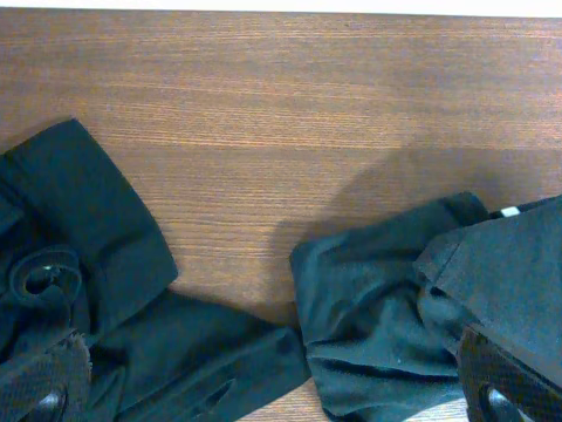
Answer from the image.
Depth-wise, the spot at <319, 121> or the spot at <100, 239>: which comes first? the spot at <100, 239>
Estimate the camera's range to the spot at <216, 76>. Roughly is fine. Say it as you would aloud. thirty-seven centimetres
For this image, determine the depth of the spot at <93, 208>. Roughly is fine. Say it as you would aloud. thirty-three centimetres
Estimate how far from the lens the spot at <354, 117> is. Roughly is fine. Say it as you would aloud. thirty-seven centimetres
